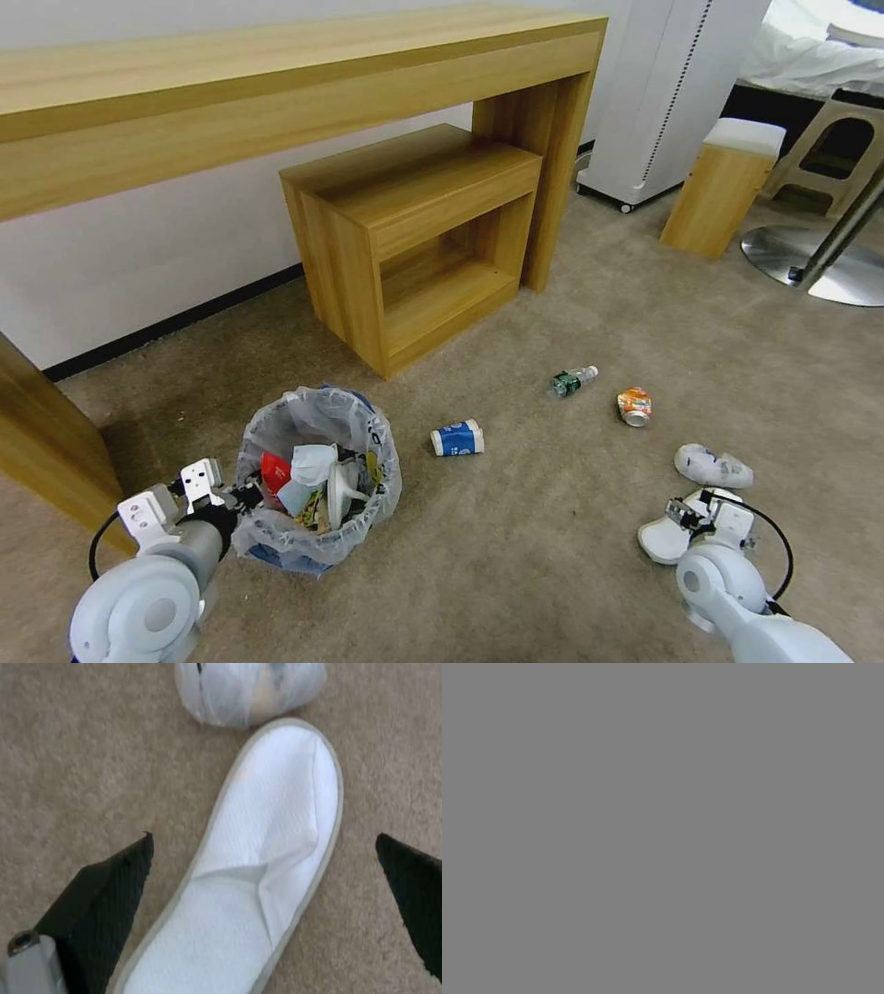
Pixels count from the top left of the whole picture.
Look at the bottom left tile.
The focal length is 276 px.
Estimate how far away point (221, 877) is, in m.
0.224
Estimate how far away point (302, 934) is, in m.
0.238
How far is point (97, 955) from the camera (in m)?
0.081
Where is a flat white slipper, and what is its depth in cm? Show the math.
Location: (255, 879)
Opposite edges: (186, 872), (293, 930)
Span in pixels = √((293 − 186)² + (930 − 872)²) = 122 px
True span ≈ 9.6 cm
Depth = focal length × true span ÷ span in pixels = 276 × 9.6 ÷ 122 = 21.7 cm
